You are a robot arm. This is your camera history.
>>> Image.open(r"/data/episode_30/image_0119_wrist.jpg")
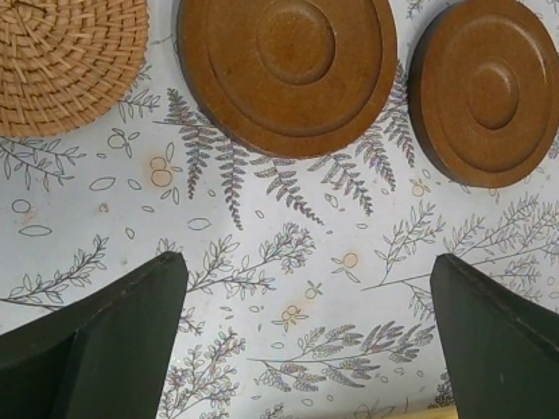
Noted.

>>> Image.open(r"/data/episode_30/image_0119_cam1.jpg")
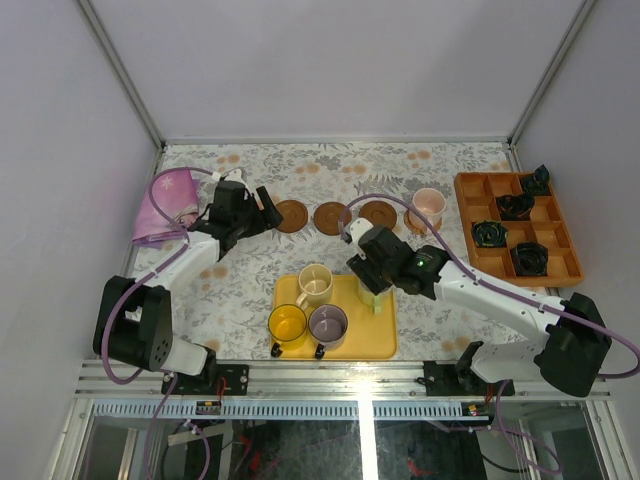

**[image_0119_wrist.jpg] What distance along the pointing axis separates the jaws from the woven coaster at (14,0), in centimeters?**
10.1

